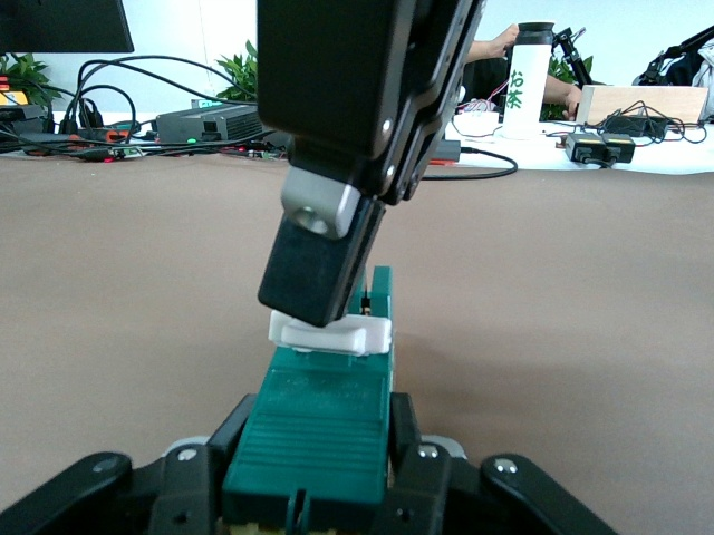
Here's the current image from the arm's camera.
Straight-line distance, the surface at (289, 180) to the green block at (318, 418): 0.072 metres.
In camera coordinates, the green block at (318, 418) has a depth of 0.133 metres.
In this image, the depth of the surface at (334, 343) is roughly 0.148 metres.
